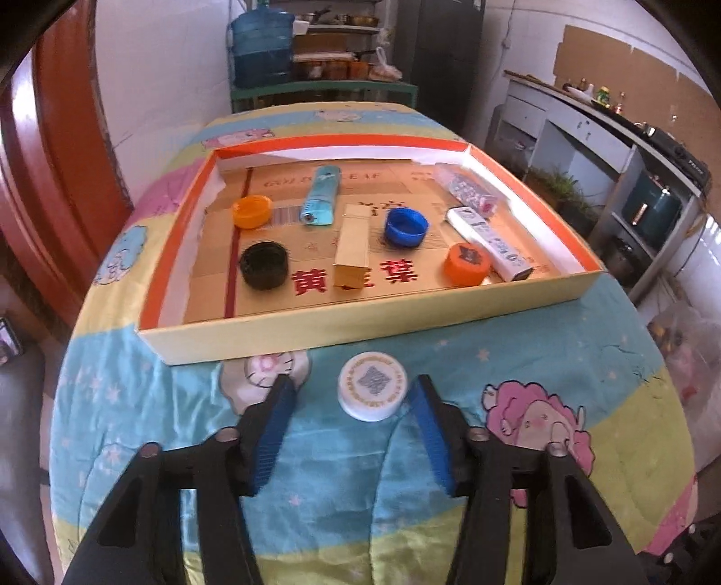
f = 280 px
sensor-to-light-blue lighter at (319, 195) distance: 7.7 inches
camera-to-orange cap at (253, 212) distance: 7.2 inches
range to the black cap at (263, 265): 6.1 inches
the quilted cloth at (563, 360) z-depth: 5.4 inches
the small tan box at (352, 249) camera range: 6.1 inches
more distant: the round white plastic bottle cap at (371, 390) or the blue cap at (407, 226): The blue cap
